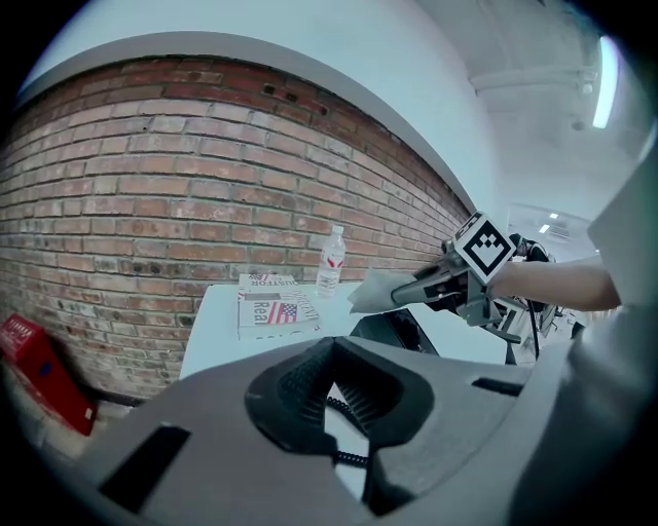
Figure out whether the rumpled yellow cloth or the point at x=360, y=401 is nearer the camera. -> I can't spot any rumpled yellow cloth.
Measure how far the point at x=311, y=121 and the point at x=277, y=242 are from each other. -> It's about 424mm.
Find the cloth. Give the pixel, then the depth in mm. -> x=370, y=294, 272mm
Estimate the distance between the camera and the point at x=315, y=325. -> Close to 323mm.
